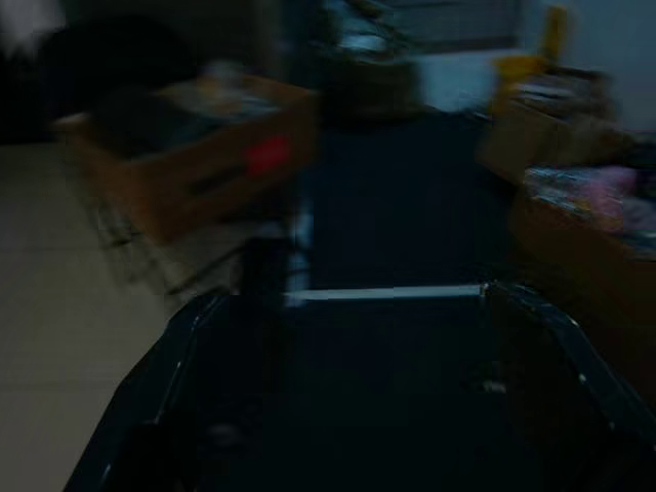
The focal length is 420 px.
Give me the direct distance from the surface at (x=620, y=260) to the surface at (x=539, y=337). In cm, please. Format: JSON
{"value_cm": 92.4}
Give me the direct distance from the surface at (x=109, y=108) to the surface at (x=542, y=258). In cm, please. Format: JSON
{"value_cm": 104.1}
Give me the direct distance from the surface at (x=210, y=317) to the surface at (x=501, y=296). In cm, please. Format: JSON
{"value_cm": 6.7}
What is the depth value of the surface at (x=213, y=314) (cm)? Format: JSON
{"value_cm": 8.5}
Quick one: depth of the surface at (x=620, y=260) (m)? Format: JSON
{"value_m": 0.835}
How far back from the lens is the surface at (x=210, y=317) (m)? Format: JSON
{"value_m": 0.084}
